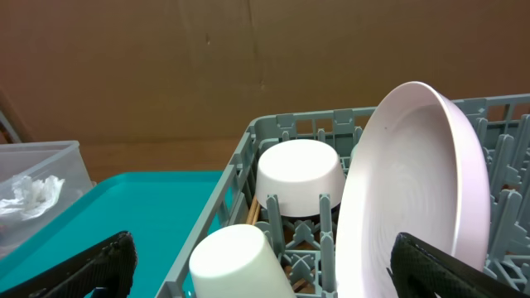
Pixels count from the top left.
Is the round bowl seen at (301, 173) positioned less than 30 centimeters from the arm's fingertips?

yep

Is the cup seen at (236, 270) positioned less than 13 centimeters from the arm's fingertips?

yep

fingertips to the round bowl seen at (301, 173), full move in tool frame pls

4.2 centimeters to the right / 8.0 centimeters down / 19.2 centimeters forward

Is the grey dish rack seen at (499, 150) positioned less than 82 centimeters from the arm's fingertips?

yep

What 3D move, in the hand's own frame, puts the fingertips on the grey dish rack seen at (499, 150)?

27.5 centimeters to the right / 6.0 centimeters down / 21.1 centimeters forward

